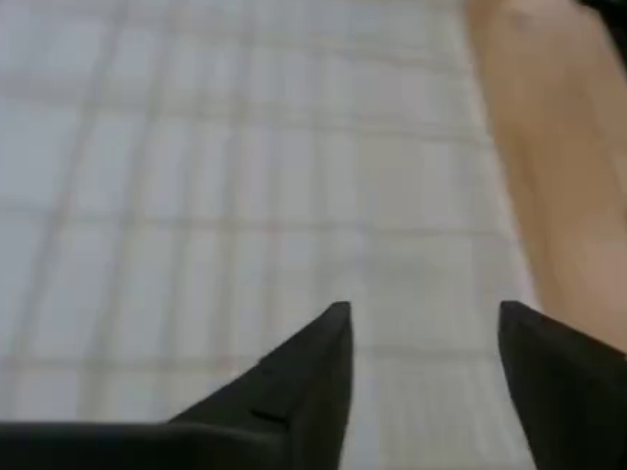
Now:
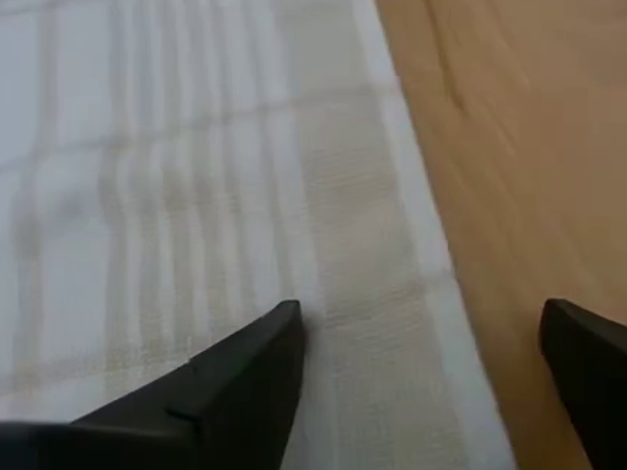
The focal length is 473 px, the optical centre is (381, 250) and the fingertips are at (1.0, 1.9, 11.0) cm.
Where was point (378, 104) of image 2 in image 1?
[508, 248]
